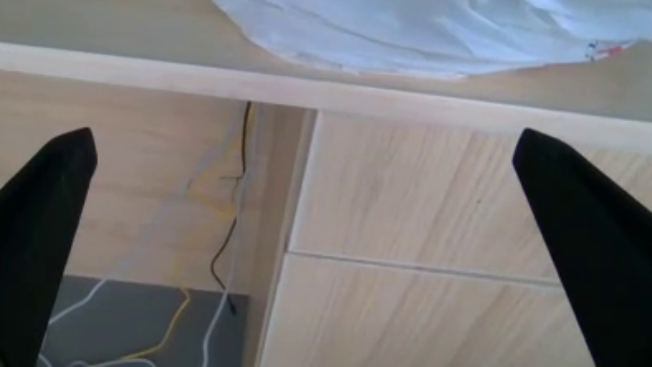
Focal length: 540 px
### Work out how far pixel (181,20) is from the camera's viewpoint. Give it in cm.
29.3 centimeters

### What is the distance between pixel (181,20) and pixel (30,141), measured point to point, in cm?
74.3 centimeters

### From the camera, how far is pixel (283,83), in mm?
269 millimeters

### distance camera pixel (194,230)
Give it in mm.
1070 millimeters

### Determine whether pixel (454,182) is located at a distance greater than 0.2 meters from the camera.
yes

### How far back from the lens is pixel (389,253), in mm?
377 millimeters

